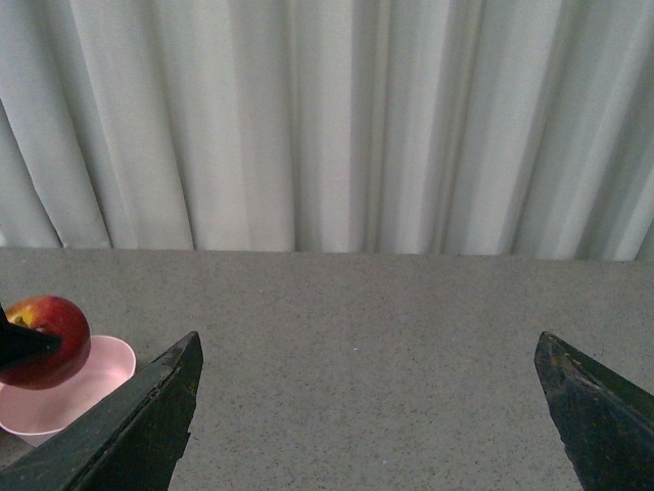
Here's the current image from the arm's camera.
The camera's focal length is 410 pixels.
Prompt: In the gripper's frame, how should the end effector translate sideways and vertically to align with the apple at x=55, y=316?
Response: left by 0.223 meters, then down by 0.134 meters

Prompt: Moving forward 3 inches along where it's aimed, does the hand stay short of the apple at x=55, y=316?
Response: yes

